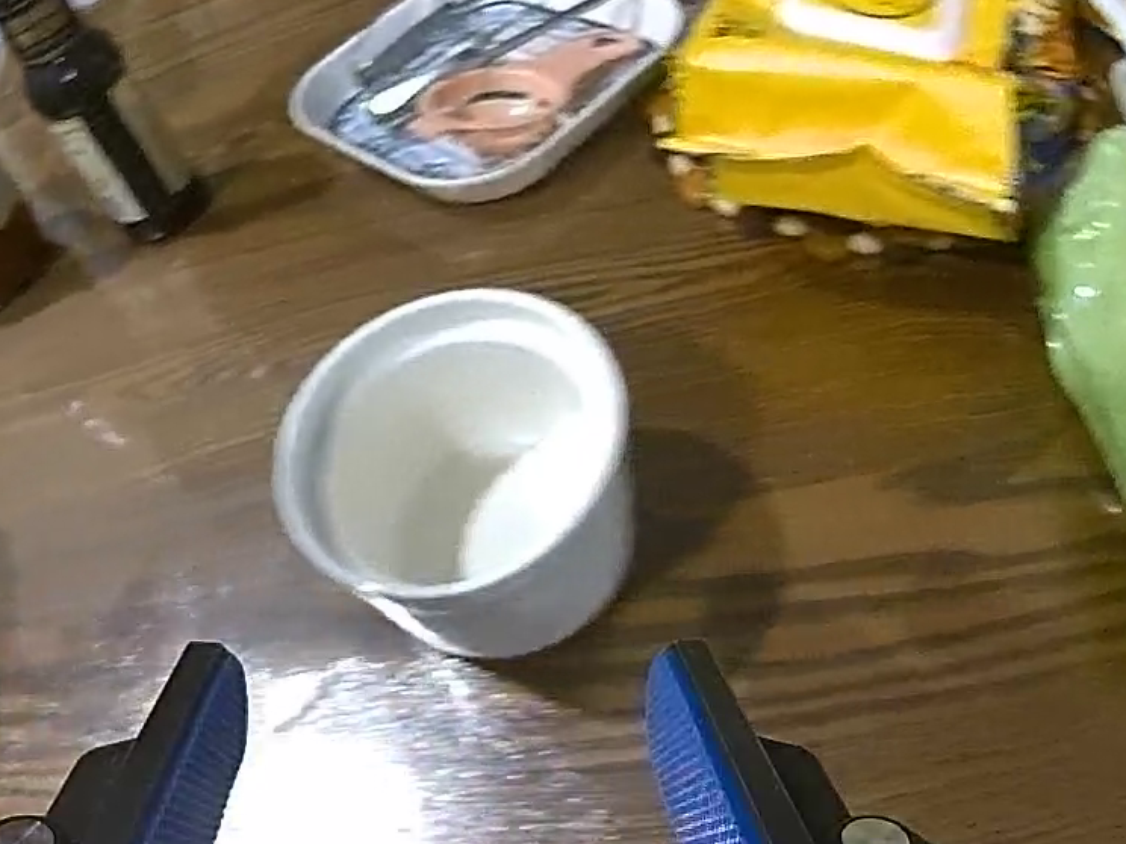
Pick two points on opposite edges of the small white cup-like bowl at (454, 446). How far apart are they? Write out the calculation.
True size: about 8.5 cm
Opposite edges: (274, 481), (626, 468)
Apparent size = sqrt((626 - 274)^2 + (481 - 468)^2) = 352 px
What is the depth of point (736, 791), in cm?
8.9
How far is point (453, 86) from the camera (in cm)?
36.2
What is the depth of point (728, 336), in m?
0.287
